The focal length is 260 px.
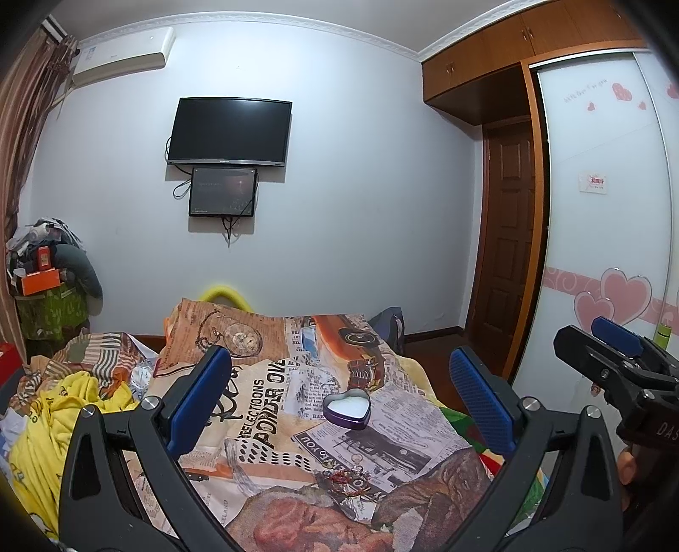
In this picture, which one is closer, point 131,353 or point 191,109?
point 131,353

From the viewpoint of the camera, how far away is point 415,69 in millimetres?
1639

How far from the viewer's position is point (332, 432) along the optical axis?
0.436 metres

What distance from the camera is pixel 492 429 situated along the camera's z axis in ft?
0.213

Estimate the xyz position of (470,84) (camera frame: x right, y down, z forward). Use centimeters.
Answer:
(88.4, -128.0, 125.9)

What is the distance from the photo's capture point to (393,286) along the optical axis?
6.387ft

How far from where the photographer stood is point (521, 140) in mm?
1534

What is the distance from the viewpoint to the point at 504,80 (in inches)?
41.73

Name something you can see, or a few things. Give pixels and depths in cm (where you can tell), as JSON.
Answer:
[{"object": "printed blanket", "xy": [272, 382], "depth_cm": 54.1}, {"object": "jewelry", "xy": [350, 482], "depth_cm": 30.4}, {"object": "smaller screen", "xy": [223, 192], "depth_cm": 132.5}, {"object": "heart-shaped tin", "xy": [347, 410], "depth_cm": 48.0}, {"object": "dark television", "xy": [229, 132], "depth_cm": 125.5}, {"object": "wardrobe door", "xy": [611, 238]}]

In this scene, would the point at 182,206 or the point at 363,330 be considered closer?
the point at 363,330

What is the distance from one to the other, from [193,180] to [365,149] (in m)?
1.129

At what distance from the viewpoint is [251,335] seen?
788mm

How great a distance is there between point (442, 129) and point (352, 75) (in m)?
0.880

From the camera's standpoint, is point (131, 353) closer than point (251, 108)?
Yes

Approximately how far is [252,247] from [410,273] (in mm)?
1183

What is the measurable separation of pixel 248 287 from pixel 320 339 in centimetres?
81.9

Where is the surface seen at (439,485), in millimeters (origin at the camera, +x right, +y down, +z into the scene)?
(150, 324, 278)

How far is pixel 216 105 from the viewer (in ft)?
3.876
